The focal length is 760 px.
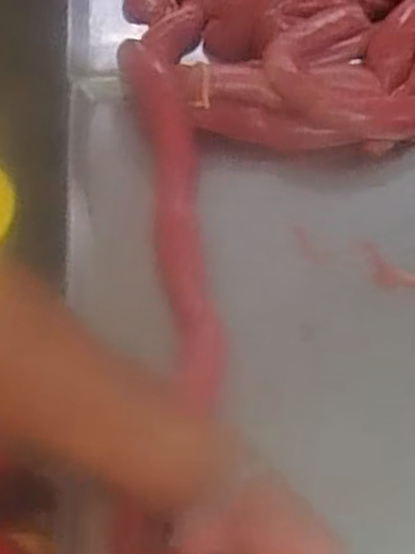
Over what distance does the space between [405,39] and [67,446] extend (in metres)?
0.411

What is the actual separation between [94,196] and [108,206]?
0.014 meters

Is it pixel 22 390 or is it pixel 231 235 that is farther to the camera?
pixel 231 235

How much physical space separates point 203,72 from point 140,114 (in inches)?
2.40

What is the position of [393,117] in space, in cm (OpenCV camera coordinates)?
(14.5, -12.4, 58.0)

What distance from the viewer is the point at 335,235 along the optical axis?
0.563 m

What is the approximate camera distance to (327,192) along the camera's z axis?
1.887 feet

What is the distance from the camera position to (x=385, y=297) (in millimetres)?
539

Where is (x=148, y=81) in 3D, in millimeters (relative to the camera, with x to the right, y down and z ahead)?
(-46, -154, 601)

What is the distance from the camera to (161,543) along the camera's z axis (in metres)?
0.415

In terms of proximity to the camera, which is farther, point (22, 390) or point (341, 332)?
point (341, 332)

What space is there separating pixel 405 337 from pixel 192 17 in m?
0.332

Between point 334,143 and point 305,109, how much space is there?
35 millimetres

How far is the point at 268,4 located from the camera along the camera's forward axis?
0.618 metres

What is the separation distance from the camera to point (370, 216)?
565mm

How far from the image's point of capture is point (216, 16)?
2.114ft

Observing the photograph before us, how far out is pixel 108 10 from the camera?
710 mm

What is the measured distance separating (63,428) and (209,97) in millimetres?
293

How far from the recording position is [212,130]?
1.940ft

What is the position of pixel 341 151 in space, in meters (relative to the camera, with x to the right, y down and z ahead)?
(0.104, -0.098, 0.581)
